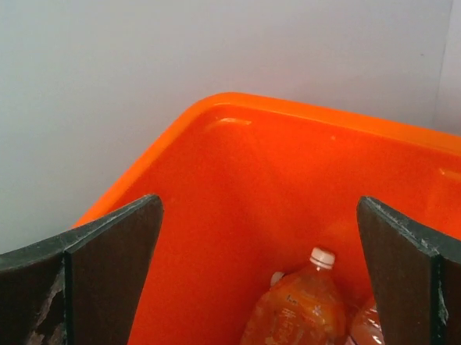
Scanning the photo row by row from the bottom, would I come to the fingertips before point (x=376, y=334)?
No.
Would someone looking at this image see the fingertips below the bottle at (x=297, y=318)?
No.
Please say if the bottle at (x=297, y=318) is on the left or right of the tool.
Right.
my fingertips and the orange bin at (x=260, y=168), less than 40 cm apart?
Yes.
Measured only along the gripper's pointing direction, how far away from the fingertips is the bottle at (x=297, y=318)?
~2.8 cm.
